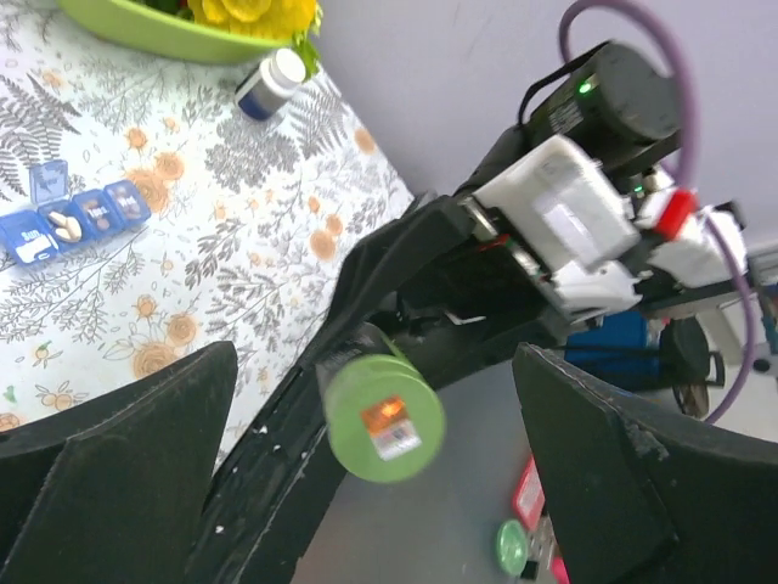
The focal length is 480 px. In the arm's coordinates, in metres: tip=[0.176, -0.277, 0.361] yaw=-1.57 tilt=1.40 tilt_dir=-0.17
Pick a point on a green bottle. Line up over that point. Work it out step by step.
Green bottle: pixel (384, 414)
Spot straight below the gripper: (64, 451)
Gap right in the image ≈ 0.047 m
Gap up in the image ≈ -0.006 m (as if seen from straight overhead; perspective puts the point's pixel above the landing spot)
Image right, in the arm's axes = (cos(yaw), sin(yaw)) = (cos(-1.57), sin(-1.57)) = (0.001, -1.000)
Image up, in the arm's axes = (-sin(yaw), cos(yaw)) = (1.000, 0.001)
Move = gap right · image right + gap up · image up = 0.047 · (0.001, -1.000) + (-0.006) · (1.000, 0.001) = (-0.006, -0.047) m
New position = tip + move = (0.176, -0.277) + (-0.006, -0.047) = (0.170, -0.324) m
Distance to move = √((-0.006)² + (-0.047)²) = 0.047 m
Already lined up (within 0.02 m)? 0.047 ≥ 0.02, so no
